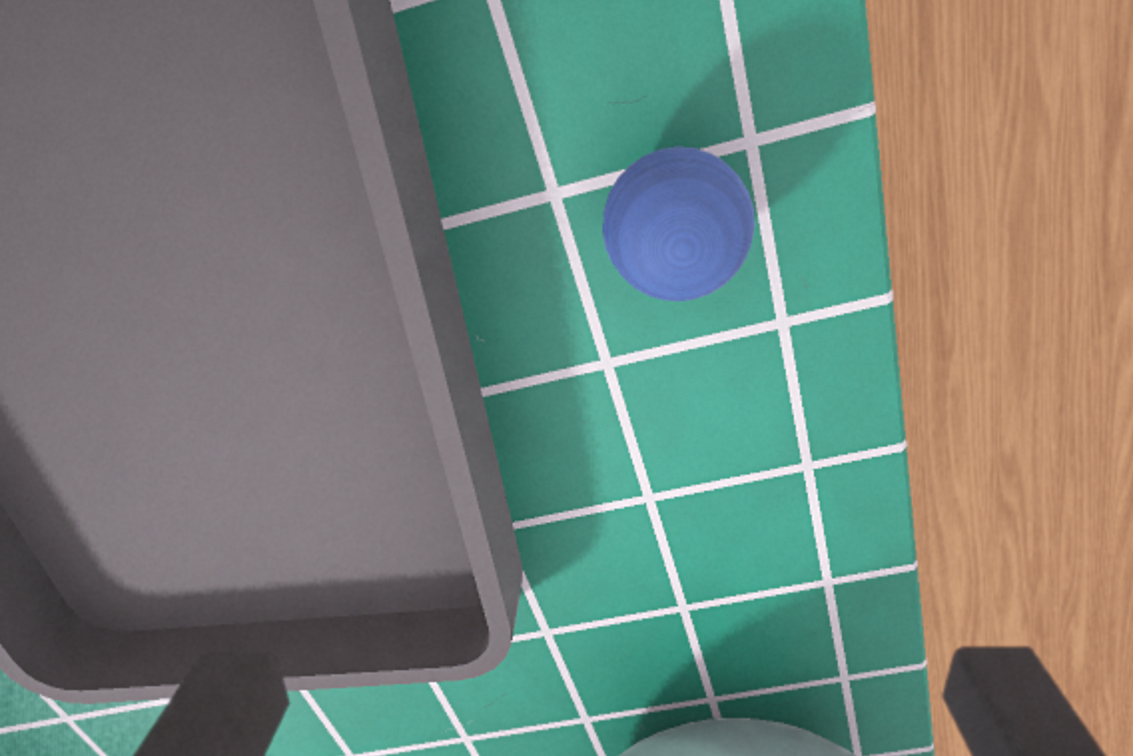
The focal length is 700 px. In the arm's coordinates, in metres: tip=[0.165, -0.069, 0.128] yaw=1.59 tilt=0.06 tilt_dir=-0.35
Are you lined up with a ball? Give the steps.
Ball: at (679, 224)
Spot straight below the gripper: (622, 268)
Error right in the picture ≈ 0.013 m
Error up in the picture ≈ 0.026 m
Picture right, in the arm's axes = (cos(yaw), sin(yaw)) = (cos(1.59), sin(1.59)) = (-0.019, 1.000)
Picture up, in the arm's axes = (-sin(yaw), cos(yaw)) = (-1.000, -0.019)
Move = error right × picture right + error up × picture up = 0.013 × (-0.019, 1.000) + 0.026 × (-1.000, -0.019) = (-0.026, 0.013) m
Target = tip + move = (0.165, -0.069) + (-0.026, 0.013) = (0.139, -0.056) m
Distance to move = √((-0.026)² + 0.013²) = 0.029 m
Lined up (within 0.02 m)? 0.029 ≥ 0.02, so no
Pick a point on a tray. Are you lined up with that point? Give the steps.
Tray: at (176, 272)
Spot straight below the gripper: (622, 268)
Error right in the picture ≈ -0.135 m
Error up in the picture ≈ 0.000 m
Picture right, in the arm's axes = (cos(yaw), sin(yaw)) = (cos(1.59), sin(1.59)) = (-0.019, 1.000)
Picture up, in the arm's axes = (-sin(yaw), cos(yaw)) = (-1.000, -0.019)
Move = error right × picture right + error up × picture up = -0.135 × (-0.019, 1.000) + 0.000 × (-1.000, -0.019) = (0.003, -0.135) m
Target = tip + move = (0.165, -0.069) + (0.003, -0.135) = (0.168, -0.204) m
Distance to move = √(0.003² + (-0.135)²) = 0.135 m
Lined up (within 0.02 m)? 0.135 ≥ 0.02, so no
